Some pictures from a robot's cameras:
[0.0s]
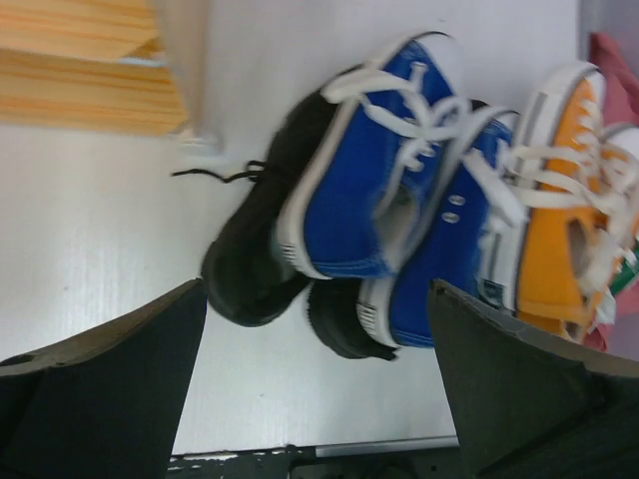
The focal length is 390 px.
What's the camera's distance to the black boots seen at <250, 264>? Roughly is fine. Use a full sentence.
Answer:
In this image, the depth of the black boots seen at <250, 264> is roughly 28 cm.
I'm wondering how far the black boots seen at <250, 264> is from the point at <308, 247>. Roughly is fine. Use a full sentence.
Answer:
The vector from the point at <308, 247> to the black boots seen at <250, 264> has a length of 6 cm.
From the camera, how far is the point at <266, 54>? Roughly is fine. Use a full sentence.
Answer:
Seen from the camera, the point at <266, 54> lies at a depth of 39 cm.
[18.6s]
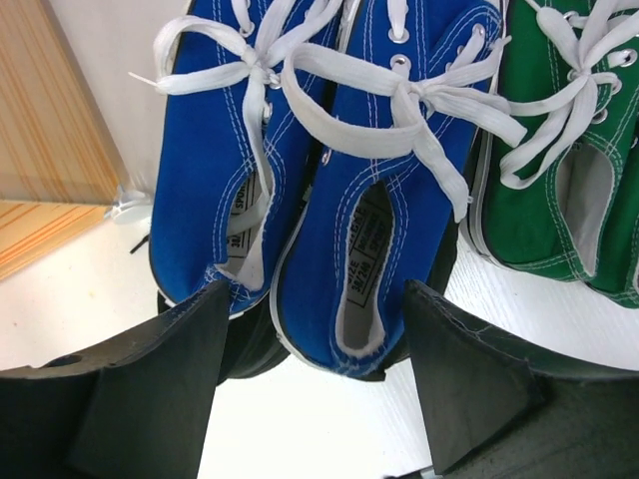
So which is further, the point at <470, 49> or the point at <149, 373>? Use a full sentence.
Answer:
Comparing how far the point at <470, 49> and the point at <149, 373> are from the camera, the farther is the point at <470, 49>.
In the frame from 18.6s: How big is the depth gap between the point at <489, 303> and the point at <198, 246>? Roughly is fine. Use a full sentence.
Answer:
The extra depth of the point at <489, 303> over the point at <198, 246> is 12 cm.
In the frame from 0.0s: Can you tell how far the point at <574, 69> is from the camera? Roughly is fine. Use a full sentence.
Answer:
The distance from the camera to the point at <574, 69> comes out to 33 cm.
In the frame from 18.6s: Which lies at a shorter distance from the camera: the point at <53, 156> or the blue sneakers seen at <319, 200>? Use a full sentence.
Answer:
Of the point at <53, 156> and the blue sneakers seen at <319, 200>, the lower depth value goes to the blue sneakers seen at <319, 200>.
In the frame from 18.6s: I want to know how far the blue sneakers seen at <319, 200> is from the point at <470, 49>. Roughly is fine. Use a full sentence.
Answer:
As the crow flies, the blue sneakers seen at <319, 200> to the point at <470, 49> is 11 cm.
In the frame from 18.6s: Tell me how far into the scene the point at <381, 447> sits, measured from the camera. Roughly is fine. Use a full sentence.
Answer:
From the look of it, the point at <381, 447> is 31 cm from the camera.
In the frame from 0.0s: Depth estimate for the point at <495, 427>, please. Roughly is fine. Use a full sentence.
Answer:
The camera is separated from the point at <495, 427> by 9 cm.
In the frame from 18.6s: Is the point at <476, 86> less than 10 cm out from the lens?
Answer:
no
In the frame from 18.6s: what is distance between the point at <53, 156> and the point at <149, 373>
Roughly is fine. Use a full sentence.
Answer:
As the crow flies, the point at <53, 156> to the point at <149, 373> is 25 cm.
